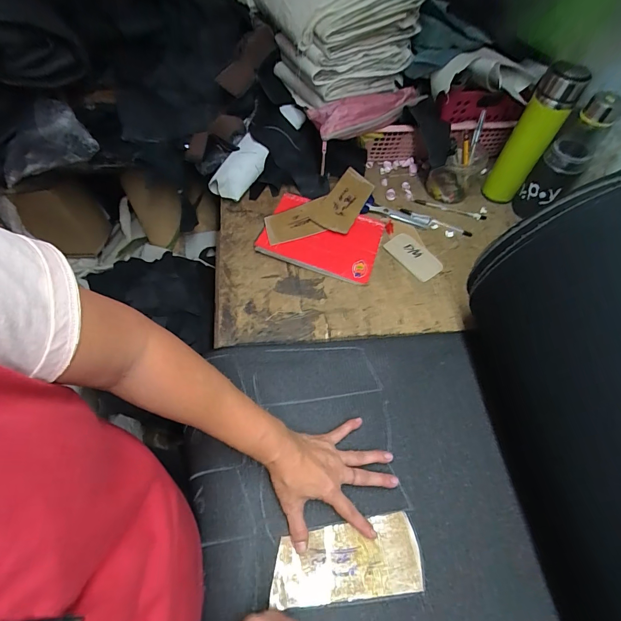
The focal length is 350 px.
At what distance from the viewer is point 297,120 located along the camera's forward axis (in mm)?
724

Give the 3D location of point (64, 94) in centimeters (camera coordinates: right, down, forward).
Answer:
(-49.9, -43.9, 71.9)

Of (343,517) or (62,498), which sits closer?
(62,498)

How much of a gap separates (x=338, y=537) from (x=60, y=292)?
14.63 inches

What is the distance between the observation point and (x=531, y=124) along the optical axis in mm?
586

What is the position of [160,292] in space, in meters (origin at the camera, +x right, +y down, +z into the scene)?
(-0.322, -0.038, 0.762)

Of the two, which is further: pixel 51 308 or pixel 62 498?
pixel 51 308

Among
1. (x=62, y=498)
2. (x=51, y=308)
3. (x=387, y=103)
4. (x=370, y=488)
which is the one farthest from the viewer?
(x=387, y=103)

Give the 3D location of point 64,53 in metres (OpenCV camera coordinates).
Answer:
(-0.418, -0.436, 0.602)

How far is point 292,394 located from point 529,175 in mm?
573

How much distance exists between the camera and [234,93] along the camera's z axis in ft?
2.36

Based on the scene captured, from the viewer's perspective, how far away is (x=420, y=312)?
22.10 inches

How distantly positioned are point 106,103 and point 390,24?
0.55 metres

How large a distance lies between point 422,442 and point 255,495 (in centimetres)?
21.8

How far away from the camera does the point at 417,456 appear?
0.45 meters

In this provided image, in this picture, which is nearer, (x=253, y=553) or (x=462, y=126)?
(x=253, y=553)

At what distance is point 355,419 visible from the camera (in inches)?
18.28

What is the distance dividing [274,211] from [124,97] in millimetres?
417

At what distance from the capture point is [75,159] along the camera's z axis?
67.3 cm

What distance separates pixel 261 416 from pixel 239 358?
14.1 cm

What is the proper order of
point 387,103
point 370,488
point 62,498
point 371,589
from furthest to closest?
point 387,103, point 370,488, point 371,589, point 62,498

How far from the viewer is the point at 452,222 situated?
0.67 m

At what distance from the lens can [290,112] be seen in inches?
28.52
